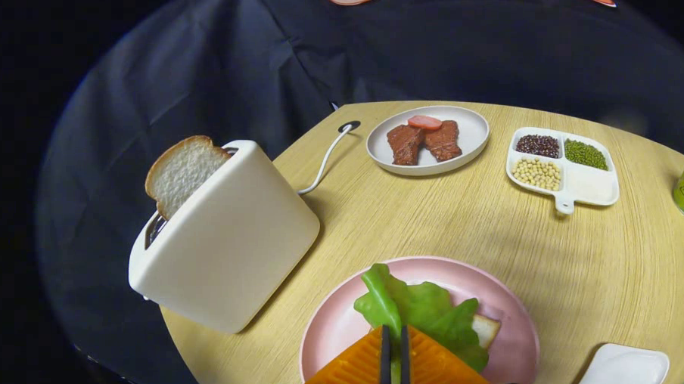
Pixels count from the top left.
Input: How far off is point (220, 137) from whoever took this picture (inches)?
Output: 35.7 in
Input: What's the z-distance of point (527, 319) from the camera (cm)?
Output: 11.9 cm
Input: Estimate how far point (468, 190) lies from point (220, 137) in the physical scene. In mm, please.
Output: 941 mm
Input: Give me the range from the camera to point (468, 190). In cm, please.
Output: 29.1 cm
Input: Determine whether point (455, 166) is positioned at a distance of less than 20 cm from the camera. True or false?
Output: False
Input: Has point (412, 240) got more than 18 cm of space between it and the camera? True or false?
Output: True
